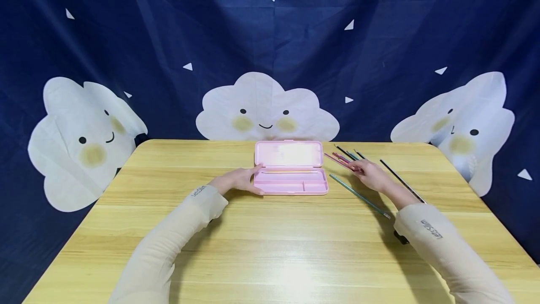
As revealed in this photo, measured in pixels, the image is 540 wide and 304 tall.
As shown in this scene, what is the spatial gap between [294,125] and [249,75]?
0.220 meters

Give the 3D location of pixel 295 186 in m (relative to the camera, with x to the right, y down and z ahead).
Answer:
(0.062, 0.105, 0.535)

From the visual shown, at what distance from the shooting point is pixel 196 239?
44.3cm

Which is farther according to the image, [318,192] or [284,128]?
[284,128]

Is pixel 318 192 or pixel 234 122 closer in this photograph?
pixel 318 192

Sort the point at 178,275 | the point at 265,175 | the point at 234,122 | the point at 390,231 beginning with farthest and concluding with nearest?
the point at 234,122 → the point at 265,175 → the point at 390,231 → the point at 178,275

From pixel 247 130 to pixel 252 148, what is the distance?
0.067m

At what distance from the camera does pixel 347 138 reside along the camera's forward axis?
0.667m

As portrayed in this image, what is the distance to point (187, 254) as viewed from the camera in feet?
1.382

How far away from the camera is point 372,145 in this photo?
659 mm

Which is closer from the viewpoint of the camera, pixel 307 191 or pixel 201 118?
pixel 307 191

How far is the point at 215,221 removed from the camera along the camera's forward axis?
471mm

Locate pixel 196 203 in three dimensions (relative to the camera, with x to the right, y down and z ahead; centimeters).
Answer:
(-13.5, 10.2, 35.6)

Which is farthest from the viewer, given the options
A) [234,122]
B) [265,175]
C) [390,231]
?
[234,122]

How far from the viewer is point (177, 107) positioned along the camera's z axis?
585 millimetres

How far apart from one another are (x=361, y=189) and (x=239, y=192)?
0.331 meters

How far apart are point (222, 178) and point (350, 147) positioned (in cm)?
43.6

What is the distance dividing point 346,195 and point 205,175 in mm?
403

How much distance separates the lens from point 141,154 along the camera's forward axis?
0.627 m

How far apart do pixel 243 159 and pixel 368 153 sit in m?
0.398

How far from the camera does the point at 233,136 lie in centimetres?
66.7

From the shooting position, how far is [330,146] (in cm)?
65.4

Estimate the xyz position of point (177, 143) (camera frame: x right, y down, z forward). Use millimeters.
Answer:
(-320, -31, 673)
